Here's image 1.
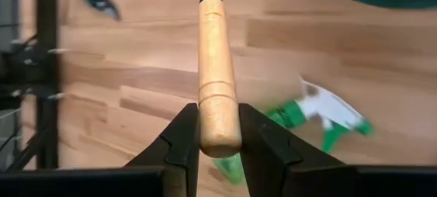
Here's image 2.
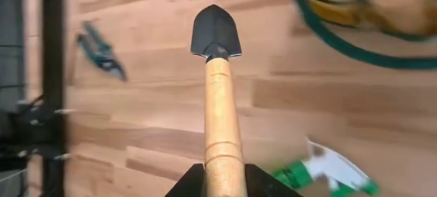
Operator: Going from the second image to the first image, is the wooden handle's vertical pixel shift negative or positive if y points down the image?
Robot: Negative.
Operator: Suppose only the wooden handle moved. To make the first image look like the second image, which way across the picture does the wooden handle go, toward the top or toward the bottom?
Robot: Toward the bottom.
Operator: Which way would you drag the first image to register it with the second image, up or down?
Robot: Down.
